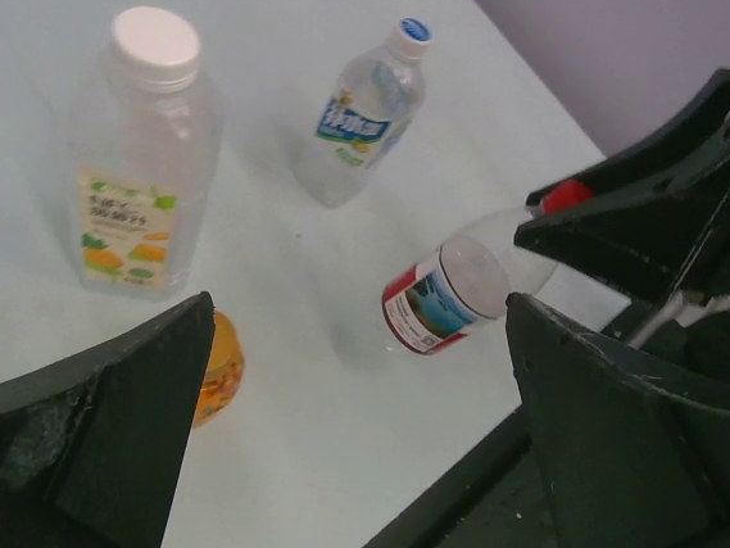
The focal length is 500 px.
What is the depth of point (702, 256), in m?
0.234
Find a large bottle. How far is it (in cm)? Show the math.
Location: (377, 95)
Opposite edges: (335, 91), (404, 132)
Apparent size = √((404 - 335)² + (132 - 91)²) = 80 px
Real size ≈ 6.6 cm
Depth = focal length · real size / apparent size = 500 · 6.6 / 80 = 41.2 cm
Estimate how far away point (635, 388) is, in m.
0.078
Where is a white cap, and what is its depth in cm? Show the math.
Location: (155, 44)
Opposite edges: (114, 50), (199, 50)
Apparent size = 199 - 114 = 85 px
Real size ≈ 3.7 cm
Depth = focal length · real size / apparent size = 500 · 3.7 / 85 = 21.8 cm
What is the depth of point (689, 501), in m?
0.065
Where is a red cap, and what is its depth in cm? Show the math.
Location: (571, 191)
Opposite edges: (540, 203), (587, 186)
Apparent size = √((587 - 540)² + (203 - 186)²) = 50 px
Real size ≈ 2.8 cm
Depth = focal length · real size / apparent size = 500 · 2.8 / 50 = 28.0 cm
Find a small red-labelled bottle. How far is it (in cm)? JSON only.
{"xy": [449, 294], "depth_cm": 31.7}
